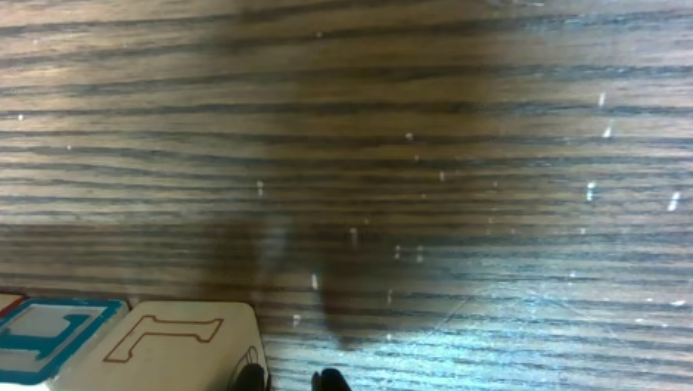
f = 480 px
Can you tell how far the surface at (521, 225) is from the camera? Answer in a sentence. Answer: That's 89 mm.
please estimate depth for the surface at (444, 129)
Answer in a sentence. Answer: Its depth is about 85 mm.
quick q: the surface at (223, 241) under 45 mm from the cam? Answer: no
